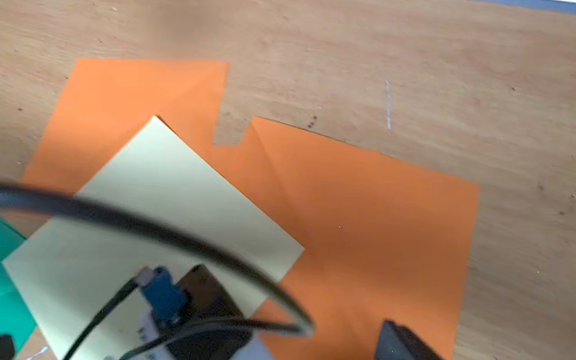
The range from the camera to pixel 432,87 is 41.4 centimetres.
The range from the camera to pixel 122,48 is 45.5 centimetres.
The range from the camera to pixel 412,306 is 33.6 centimetres.
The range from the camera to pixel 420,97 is 41.0 centimetres.
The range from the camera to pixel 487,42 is 43.4 centimetres.
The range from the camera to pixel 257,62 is 43.7 centimetres.
